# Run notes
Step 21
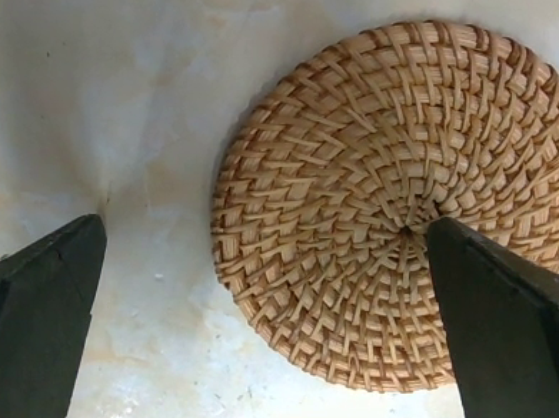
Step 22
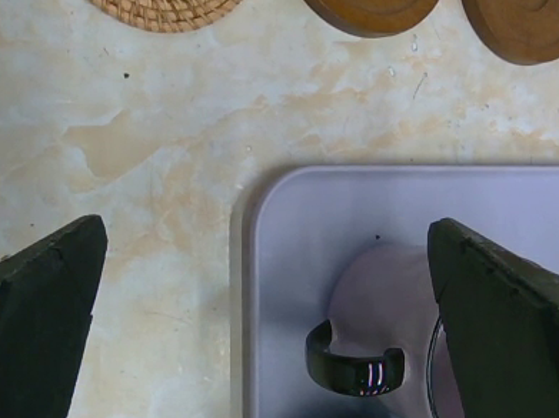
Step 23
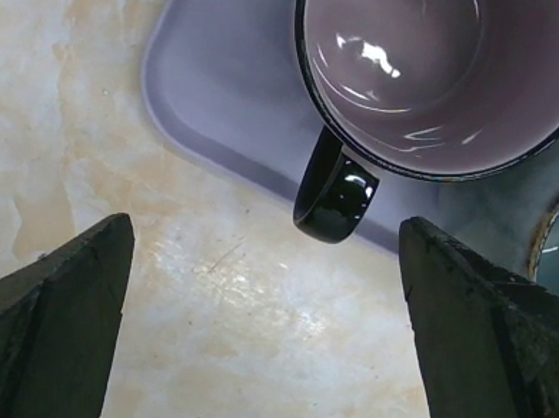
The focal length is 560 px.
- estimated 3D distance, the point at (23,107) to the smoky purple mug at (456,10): 187 millimetres
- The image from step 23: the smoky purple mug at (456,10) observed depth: 220 millimetres
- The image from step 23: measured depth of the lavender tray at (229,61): 230 millimetres
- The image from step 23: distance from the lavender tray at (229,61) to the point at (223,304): 114 millimetres
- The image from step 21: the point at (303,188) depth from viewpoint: 147 millimetres
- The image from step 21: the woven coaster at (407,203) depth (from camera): 150 millimetres
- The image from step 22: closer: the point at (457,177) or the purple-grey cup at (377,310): the purple-grey cup at (377,310)
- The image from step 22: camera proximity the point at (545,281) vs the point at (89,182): the point at (545,281)
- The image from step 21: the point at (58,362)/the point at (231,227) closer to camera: the point at (58,362)
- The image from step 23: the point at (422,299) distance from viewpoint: 130 millimetres
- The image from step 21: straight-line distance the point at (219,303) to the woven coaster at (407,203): 59 millimetres
